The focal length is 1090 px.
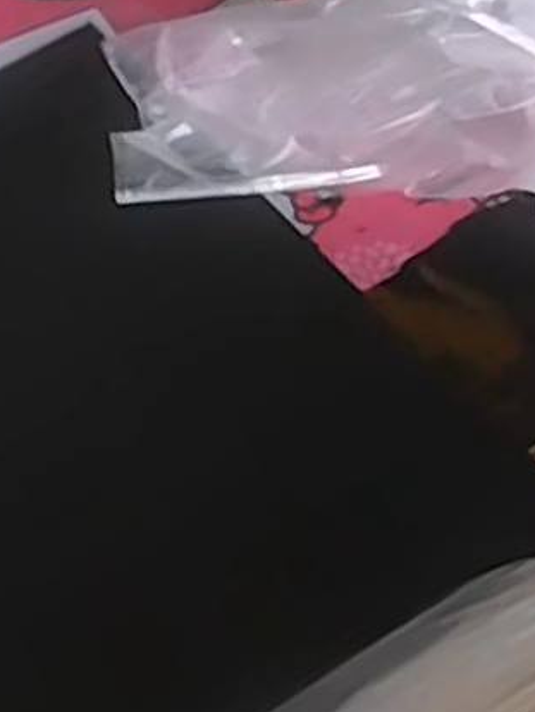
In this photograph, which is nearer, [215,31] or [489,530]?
[489,530]

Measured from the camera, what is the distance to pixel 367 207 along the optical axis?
641mm

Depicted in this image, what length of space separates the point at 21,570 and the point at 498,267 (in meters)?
0.319

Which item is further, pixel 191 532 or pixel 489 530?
pixel 191 532

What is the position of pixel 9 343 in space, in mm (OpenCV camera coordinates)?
(-150, -9, 642)

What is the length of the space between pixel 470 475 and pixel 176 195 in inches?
8.55

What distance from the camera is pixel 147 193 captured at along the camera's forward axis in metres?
0.594

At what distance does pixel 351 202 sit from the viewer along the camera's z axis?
0.644 meters

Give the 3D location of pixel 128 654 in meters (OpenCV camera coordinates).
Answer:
(-0.078, 0.166, 0.640)

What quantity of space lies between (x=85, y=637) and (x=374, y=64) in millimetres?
370

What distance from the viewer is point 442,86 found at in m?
0.641

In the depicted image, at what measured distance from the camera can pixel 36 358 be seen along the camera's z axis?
645 millimetres

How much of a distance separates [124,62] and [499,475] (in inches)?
12.94

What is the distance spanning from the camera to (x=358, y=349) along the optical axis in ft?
1.986

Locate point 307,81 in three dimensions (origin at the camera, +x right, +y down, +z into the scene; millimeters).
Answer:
(24, -165, 644)

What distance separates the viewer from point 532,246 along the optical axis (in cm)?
62.2

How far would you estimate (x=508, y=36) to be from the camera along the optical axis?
619 mm

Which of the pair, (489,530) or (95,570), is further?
(95,570)

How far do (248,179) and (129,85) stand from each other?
108 mm

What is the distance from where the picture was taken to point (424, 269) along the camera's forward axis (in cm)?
61.4

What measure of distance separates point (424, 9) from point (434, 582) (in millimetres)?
322
